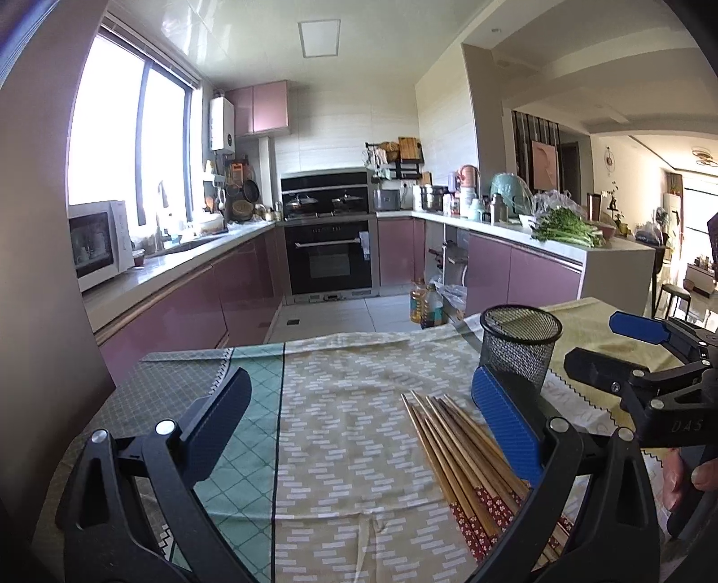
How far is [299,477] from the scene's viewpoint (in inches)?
7.58

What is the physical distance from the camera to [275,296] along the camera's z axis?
7.384 ft

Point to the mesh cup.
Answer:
(521, 345)

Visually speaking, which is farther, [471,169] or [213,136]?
[213,136]

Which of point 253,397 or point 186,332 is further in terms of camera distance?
point 186,332

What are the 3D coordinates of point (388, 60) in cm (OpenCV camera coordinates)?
(24.9, -210.3, 187.1)

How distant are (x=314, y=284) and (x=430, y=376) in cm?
227.9

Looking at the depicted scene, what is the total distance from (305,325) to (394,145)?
2061 mm

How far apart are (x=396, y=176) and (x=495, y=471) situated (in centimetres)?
296.0

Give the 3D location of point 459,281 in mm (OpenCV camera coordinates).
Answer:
(669, -58, 1815)

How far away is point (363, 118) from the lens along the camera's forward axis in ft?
8.456

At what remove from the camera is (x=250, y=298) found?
5.067 feet

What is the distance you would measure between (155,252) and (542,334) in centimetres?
163.8

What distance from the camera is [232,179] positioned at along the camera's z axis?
2.410 meters

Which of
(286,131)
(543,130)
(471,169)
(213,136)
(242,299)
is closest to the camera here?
(242,299)

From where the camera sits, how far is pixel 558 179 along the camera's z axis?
295.8 cm

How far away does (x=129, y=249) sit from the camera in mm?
686

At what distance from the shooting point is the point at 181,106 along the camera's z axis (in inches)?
63.18
